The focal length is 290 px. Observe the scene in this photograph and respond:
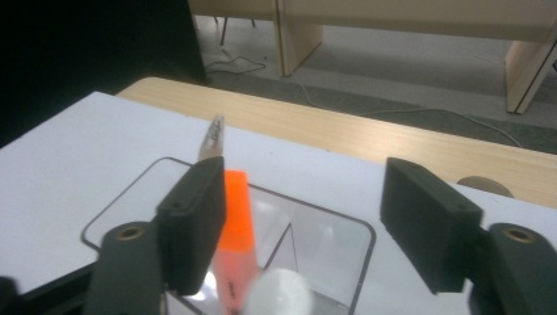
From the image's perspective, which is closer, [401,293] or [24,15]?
[401,293]

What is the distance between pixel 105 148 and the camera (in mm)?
350

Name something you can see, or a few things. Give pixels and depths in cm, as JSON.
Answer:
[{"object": "highlighter", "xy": [238, 230], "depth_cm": 12.3}]

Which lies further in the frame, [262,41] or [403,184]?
[262,41]

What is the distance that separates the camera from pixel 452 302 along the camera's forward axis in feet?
0.62

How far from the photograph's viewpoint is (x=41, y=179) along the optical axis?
0.32 m

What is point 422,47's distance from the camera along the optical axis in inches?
76.05

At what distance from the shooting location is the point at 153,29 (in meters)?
0.98

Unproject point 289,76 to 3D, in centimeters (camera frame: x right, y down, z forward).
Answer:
(7.4, -51.5, 182.1)

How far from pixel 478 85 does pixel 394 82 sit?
436 millimetres

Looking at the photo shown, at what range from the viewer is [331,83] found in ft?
5.65

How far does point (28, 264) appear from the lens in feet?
0.80

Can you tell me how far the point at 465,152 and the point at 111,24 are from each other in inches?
37.78

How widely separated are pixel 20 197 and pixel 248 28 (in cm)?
246.4

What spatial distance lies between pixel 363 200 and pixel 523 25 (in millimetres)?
1420

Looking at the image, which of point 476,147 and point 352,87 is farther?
point 352,87

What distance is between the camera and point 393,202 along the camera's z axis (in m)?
0.09

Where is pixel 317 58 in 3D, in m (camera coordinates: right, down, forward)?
(0.270, -0.684, 1.966)
